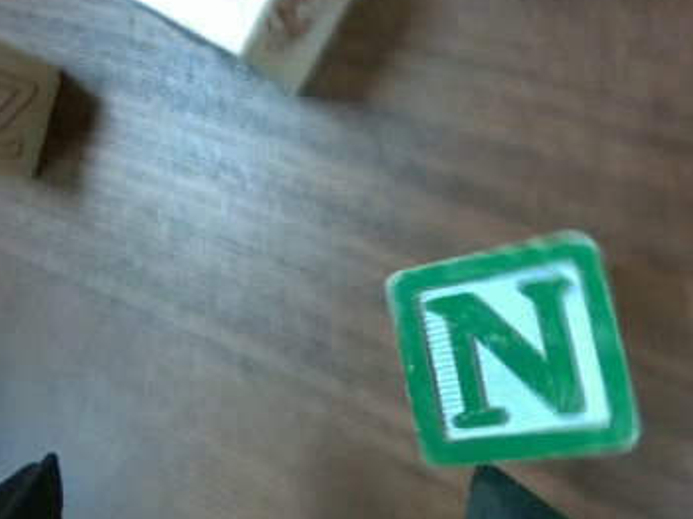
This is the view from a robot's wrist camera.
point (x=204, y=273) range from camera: 0.141 m
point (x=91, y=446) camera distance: 0.148 m
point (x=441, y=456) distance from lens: 0.097 m
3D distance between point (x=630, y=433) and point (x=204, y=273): 0.088 m
